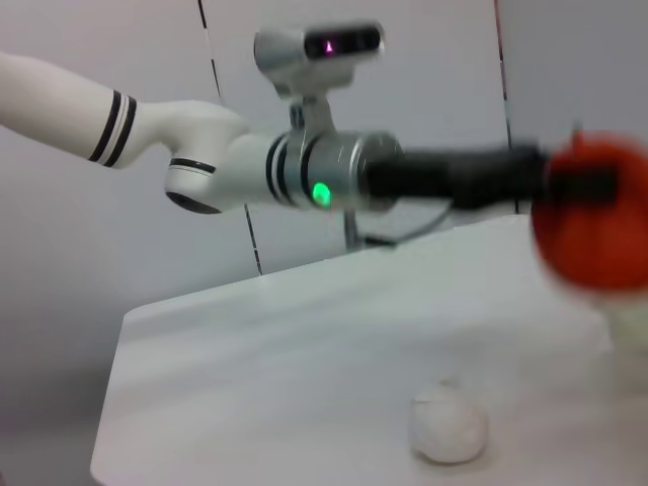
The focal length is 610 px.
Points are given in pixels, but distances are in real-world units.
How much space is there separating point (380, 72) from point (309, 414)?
55.6 cm

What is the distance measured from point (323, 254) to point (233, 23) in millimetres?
348

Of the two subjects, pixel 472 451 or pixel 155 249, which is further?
pixel 155 249

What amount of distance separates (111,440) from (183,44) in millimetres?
533

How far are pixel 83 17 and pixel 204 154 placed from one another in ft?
1.21

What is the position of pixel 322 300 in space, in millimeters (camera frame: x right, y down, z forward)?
(-10, 68, 744)

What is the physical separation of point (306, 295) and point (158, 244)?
24.3 centimetres

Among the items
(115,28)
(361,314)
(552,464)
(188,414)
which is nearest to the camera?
(552,464)

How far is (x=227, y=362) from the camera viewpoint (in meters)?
0.61

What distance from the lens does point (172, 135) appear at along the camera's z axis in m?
0.57

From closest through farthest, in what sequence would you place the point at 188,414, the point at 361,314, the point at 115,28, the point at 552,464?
the point at 552,464
the point at 188,414
the point at 361,314
the point at 115,28

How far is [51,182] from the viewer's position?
0.82 metres

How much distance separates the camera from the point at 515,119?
0.92 m

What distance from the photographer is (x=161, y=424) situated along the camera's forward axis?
0.51m

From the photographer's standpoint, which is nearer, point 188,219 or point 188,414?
point 188,414

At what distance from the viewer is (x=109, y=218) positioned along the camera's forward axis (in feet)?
2.78

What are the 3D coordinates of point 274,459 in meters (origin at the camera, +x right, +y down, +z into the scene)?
(-0.039, 0.151, 0.433)

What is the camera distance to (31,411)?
2.867 ft

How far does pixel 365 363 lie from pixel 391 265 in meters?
0.29

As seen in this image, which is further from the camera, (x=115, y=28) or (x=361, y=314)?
(x=115, y=28)

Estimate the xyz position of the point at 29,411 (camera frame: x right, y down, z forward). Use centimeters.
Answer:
(-42.4, 23.6, 87.3)

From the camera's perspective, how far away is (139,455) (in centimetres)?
47.2

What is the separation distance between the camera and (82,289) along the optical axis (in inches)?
33.72
